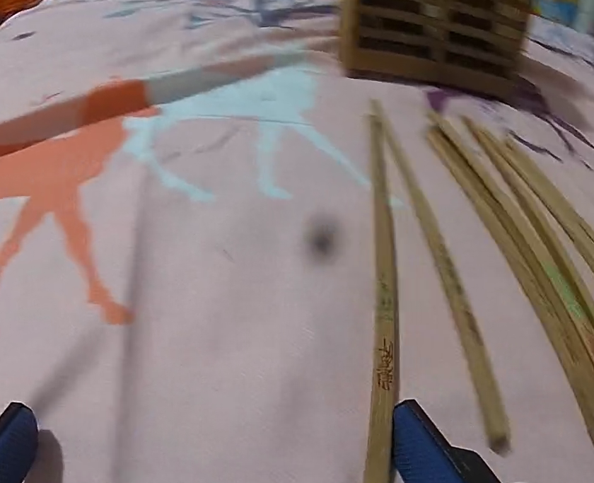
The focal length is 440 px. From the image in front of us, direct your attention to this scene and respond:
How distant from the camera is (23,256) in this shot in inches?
5.75

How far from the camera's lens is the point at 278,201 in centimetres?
18.5

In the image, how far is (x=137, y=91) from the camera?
240mm

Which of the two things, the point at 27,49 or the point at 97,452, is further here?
the point at 27,49

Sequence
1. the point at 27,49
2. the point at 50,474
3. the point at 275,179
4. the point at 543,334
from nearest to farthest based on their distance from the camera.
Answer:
the point at 50,474, the point at 543,334, the point at 275,179, the point at 27,49

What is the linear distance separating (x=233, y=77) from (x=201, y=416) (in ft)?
0.759

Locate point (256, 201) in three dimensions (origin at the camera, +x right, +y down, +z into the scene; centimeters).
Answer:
(-1.7, -1.7, 18.4)

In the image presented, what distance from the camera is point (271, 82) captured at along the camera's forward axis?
0.279 m

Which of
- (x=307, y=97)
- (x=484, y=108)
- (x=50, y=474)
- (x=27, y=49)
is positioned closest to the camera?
(x=50, y=474)

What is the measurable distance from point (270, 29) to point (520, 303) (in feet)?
1.025

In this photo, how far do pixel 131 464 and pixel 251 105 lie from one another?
0.209m

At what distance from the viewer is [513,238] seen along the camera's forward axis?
0.188 metres

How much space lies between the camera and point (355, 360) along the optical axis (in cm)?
13.1

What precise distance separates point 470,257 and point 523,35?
230 millimetres

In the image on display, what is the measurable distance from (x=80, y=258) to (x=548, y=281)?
0.639 ft

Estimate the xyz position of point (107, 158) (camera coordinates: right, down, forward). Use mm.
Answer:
(-92, -43, 199)

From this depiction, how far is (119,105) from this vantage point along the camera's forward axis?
0.233 meters

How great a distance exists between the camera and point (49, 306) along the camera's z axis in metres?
0.130

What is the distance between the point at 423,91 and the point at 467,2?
0.082 m

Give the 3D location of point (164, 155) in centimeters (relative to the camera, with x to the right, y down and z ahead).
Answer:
(-6.3, -4.3, 20.3)

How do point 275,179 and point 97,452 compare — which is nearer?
point 97,452

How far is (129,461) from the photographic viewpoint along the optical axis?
0.097m

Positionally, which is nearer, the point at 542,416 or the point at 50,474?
the point at 50,474
